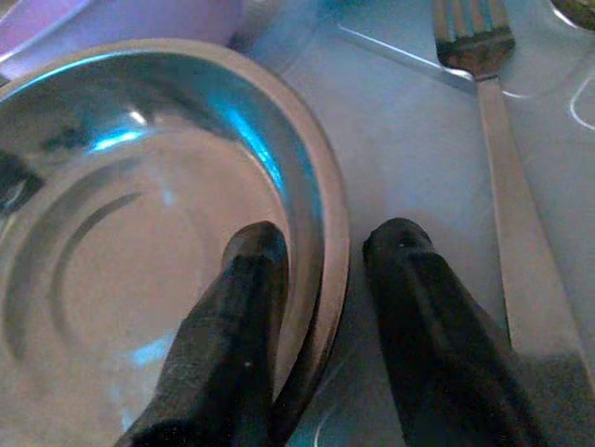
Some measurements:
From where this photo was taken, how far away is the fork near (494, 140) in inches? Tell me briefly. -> Approximately 4.0 in.
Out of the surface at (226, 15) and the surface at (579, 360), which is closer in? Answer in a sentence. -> The surface at (579, 360) is closer.
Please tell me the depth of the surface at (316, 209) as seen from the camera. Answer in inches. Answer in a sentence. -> Its depth is about 3.9 in.
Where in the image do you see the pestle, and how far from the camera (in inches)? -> I don't see any pestle in this image.
